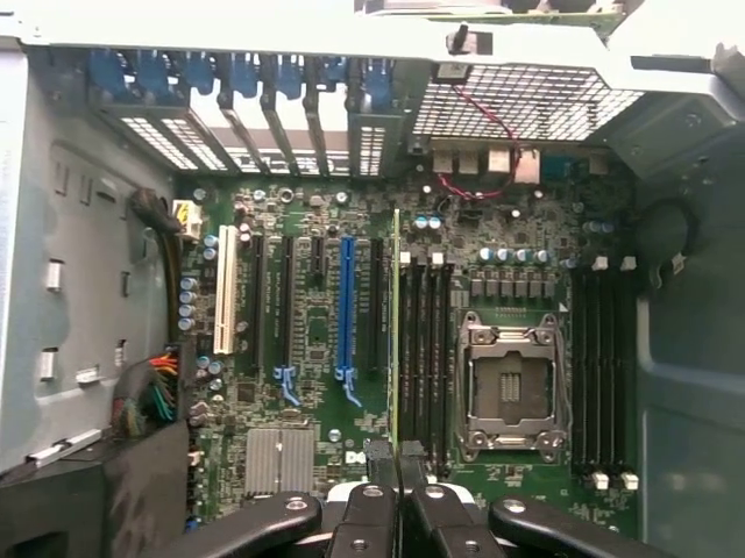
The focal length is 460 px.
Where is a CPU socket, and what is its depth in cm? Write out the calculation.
Location: (510, 384)
Edge pixels: (510, 448), (512, 326)
Apparent size = sqrt((512 - 510)^2 + (448 - 326)^2) = 122 px
True size: about 8.4 cm
Depth = focal length * true size / apparent size = 460 * 8.4 / 122 = 31.7 cm
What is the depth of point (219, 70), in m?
0.21
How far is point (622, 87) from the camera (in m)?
0.20
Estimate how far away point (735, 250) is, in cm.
24.6
